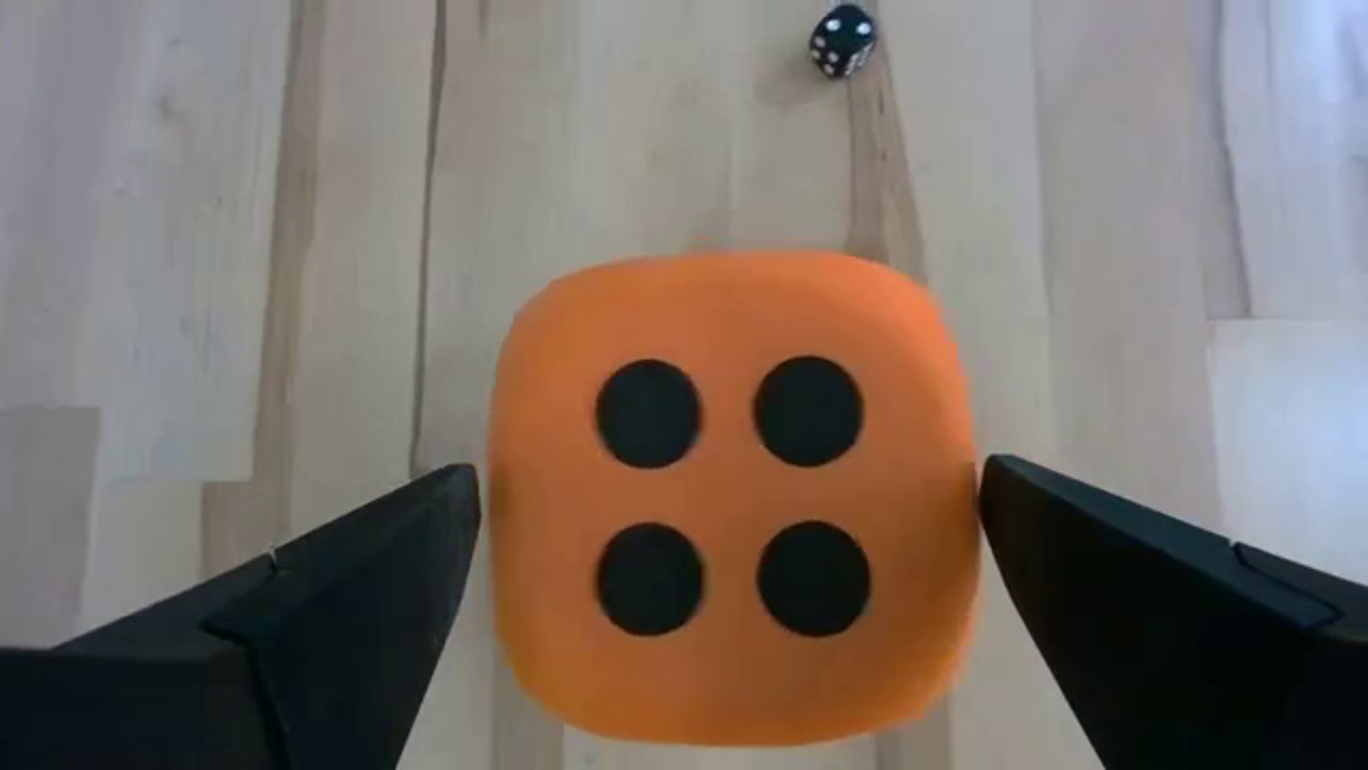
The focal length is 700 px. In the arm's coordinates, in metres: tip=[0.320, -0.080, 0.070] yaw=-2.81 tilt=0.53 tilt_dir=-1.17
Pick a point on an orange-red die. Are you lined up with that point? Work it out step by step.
Orange-red die: pixel (734, 522)
Where the gripper would land: (746, 499)
Offset right in the picture ≈ -0.001 m
Offset up in the picture ≈ -0.004 m
Picture right, in the arm's axes = (cos(yaw), sin(yaw)) = (cos(-2.81), sin(-2.81)) = (-0.946, -0.326)
Picture up, in the arm's axes = (-sin(yaw), cos(yaw)) = (0.326, -0.946)
Move = offset right × picture right + offset up × picture up = -0.001 × (-0.946, -0.326) + (-0.004) × (0.326, -0.946) = (0.000, 0.004) m
New position = tip + move = (0.320, -0.080) + (0.000, 0.004) = (0.320, -0.076) m
Length of the move = √(0.000² + 0.004²) = 0.004 m
Lined up (within 0.02 m)? 0.004 < 0.02, so yes
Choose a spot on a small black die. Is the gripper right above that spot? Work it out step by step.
Small black die: pixel (843, 39)
Where the gripper would land: (746, 499)
Offset right in the picture ≈ 0.031 m
Offset up in the picture ≈ 0.124 m
Picture right, in the arm's axes = (cos(yaw), sin(yaw)) = (cos(-2.81), sin(-2.81)) = (-0.946, -0.326)
Picture up, in the arm's axes = (-sin(yaw), cos(yaw)) = (0.326, -0.946)
Move = offset right × picture right + offset up × picture up = 0.031 × (-0.946, -0.326) + 0.124 × (0.326, -0.946) = (0.011, -0.127) m
New position = tip + move = (0.320, -0.080) + (0.011, -0.127) = (0.331, -0.207) m
Length of the move = √(0.011² + (-0.127)²) = 0.127 m
Lined up (within 0.02 m)? 0.127 ≥ 0.02, so no
